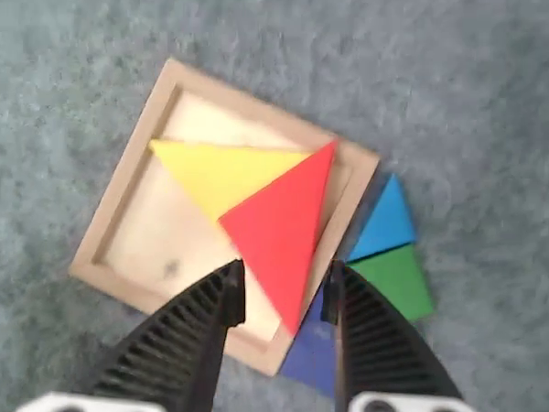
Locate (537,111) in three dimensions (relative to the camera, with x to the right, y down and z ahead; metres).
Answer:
(0.135, -0.049, 0.216)

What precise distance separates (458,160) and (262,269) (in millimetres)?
117

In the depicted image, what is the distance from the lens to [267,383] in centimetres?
22.0

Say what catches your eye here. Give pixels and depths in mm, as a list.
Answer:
- red triangle (281,225): 217 mm
- yellow triangle (217,171): 223 mm
- light blue triangle (385,222): 211 mm

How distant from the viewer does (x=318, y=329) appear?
21.1 centimetres

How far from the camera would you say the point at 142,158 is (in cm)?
22.5

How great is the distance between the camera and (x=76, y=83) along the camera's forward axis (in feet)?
0.769

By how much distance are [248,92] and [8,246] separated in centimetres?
16.1

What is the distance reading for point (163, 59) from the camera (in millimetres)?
231

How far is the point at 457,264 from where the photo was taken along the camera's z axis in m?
0.217

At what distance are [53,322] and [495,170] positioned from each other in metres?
0.251

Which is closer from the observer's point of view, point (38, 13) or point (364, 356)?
point (364, 356)

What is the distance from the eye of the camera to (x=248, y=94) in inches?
8.94

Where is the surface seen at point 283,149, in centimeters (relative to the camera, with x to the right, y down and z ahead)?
(0.5, -3.0, 22.3)

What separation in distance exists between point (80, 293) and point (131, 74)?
0.411ft

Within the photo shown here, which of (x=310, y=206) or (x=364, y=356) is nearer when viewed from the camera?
(x=364, y=356)

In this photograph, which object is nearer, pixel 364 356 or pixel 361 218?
pixel 364 356

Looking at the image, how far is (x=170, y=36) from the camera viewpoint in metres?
0.232
